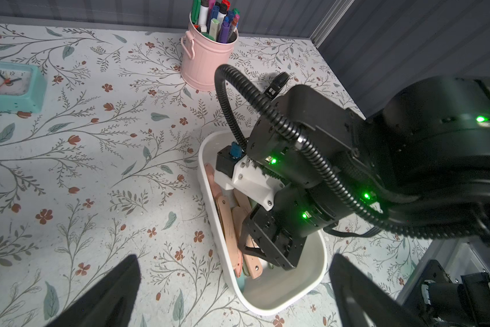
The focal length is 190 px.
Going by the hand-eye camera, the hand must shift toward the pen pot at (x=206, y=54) up.
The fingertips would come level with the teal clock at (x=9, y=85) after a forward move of twenty-two centimetres.
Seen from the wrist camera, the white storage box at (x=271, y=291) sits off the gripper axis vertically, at twenty centimetres down.
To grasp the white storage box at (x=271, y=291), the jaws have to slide right.
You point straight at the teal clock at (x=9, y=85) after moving thirty-one centimetres left and five centimetres up.
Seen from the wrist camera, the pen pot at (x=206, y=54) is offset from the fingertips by five centimetres left.
